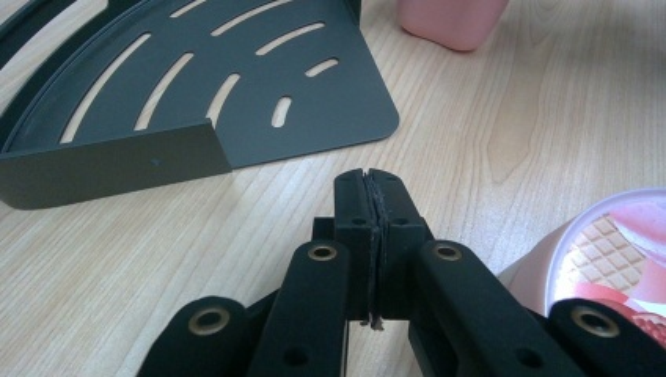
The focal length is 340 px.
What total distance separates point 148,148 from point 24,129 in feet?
0.34

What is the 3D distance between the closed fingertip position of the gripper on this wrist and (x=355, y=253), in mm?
33

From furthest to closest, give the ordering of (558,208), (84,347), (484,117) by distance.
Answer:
(484,117) > (558,208) > (84,347)

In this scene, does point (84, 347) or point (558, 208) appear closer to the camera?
point (84, 347)

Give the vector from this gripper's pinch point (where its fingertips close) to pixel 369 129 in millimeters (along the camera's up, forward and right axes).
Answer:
(41, 82, 11)

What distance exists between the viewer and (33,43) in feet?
0.78

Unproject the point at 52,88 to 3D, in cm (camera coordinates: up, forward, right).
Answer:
(6.2, 21.0, -17.4)

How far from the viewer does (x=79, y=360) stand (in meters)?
0.14

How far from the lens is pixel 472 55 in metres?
0.23

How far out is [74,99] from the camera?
208 millimetres

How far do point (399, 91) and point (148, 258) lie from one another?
168 mm

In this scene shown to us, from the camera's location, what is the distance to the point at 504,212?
172mm

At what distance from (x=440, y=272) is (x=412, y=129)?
14.4 cm

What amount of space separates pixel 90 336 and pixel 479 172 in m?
0.20

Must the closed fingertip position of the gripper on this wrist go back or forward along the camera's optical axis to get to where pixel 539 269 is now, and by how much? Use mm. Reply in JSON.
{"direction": "back", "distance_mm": 23}

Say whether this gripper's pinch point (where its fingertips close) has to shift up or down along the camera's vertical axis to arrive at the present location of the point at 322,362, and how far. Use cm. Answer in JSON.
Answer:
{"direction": "down", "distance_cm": 1.7}

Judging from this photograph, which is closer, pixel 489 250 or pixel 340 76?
pixel 489 250

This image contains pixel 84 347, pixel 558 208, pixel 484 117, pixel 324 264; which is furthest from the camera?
pixel 484 117

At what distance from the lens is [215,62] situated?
22.5 cm

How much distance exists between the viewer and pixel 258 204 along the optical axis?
0.571ft

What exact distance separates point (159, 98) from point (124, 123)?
0.03m

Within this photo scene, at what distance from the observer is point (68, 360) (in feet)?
0.45

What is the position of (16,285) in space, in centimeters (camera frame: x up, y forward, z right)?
(-4.3, 15.3, -14.3)

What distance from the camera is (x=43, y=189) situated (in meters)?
0.16

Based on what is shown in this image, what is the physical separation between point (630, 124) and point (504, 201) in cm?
10.3

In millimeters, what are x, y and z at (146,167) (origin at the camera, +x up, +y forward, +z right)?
(10, 163, -90)

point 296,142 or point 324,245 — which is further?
point 296,142
